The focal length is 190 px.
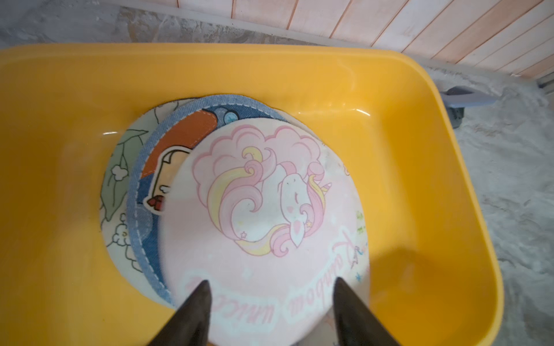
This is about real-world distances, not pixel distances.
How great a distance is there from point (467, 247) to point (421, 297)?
0.067 metres

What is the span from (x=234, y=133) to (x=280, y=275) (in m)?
0.116

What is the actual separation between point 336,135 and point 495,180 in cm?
28.9

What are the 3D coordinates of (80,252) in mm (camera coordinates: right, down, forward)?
(-144, 54, 144)

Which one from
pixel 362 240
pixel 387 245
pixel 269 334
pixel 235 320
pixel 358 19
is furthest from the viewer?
pixel 358 19

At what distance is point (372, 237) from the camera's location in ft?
0.715

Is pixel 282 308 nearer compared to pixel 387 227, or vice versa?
pixel 282 308

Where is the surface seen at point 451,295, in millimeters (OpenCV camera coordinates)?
(175, 110, 189)

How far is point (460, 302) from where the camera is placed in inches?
7.12

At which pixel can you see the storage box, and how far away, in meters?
(419, 120), 0.201 meters

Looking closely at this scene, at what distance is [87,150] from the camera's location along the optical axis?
0.155 meters

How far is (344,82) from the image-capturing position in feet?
0.637

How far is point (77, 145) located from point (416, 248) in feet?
1.117

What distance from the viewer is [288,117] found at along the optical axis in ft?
0.647

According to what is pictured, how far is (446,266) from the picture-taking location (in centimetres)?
19.5

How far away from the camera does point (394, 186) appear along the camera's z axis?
23.2 centimetres

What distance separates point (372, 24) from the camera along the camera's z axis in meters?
0.268

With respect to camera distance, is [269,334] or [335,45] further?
[335,45]

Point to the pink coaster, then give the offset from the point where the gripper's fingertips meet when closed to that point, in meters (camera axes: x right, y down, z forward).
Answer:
(263, 210), offset (-0.008, -0.023, 0.066)
